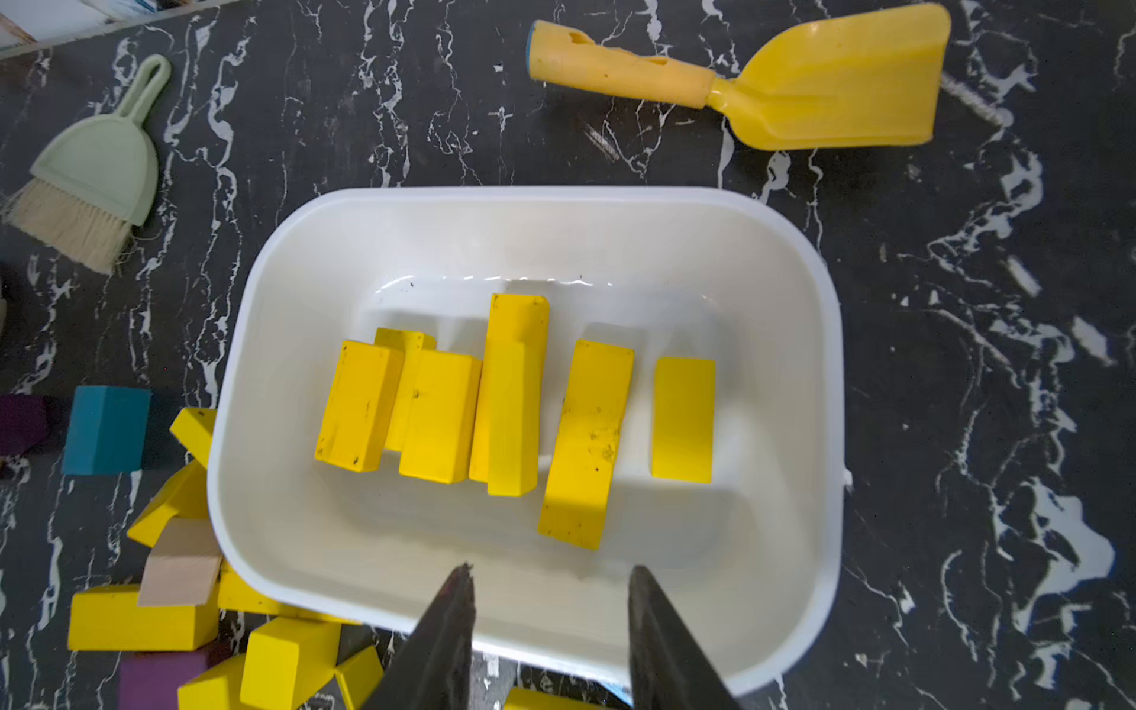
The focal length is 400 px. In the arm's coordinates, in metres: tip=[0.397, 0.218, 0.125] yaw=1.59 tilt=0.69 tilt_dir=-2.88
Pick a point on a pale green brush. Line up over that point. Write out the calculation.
Pale green brush: pixel (93, 178)
Spot straight below the gripper: (591, 518)
Error right in the image ≈ -0.367 m
Error up in the image ≈ 0.210 m
Image right, in the arm's axes = (cos(yaw), sin(yaw)) = (cos(1.59), sin(1.59)) = (-0.019, 1.000)
Image up, in the arm's axes = (-sin(yaw), cos(yaw)) = (-1.000, -0.019)
Move = error right · image right + error up · image up = -0.367 · (-0.019, 1.000) + 0.210 · (-1.000, -0.019) = (-0.203, -0.371) m
New position = tip + move = (0.397, 0.218) + (-0.203, -0.371) = (0.194, -0.153) m
Distance to move = √((-0.203)² + (-0.371)²) = 0.423 m
Already lined up (within 0.02 m)? 0.423 ≥ 0.02, so no
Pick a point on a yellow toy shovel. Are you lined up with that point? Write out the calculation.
Yellow toy shovel: pixel (830, 80)
Spot straight below the gripper: (591, 518)
Error right in the image ≈ 0.123 m
Error up in the image ≈ 0.199 m
Image right, in the arm's axes = (cos(yaw), sin(yaw)) = (cos(1.59), sin(1.59)) = (-0.019, 1.000)
Image up, in the arm's axes = (-sin(yaw), cos(yaw)) = (-1.000, -0.019)
Move = error right · image right + error up · image up = 0.123 · (-0.019, 1.000) + 0.199 · (-1.000, -0.019) = (-0.201, 0.119) m
New position = tip + move = (0.397, 0.218) + (-0.201, 0.119) = (0.196, 0.337) m
Distance to move = √((-0.201)² + 0.119²) = 0.234 m
Lined up (within 0.02 m)? 0.234 ≥ 0.02, so no
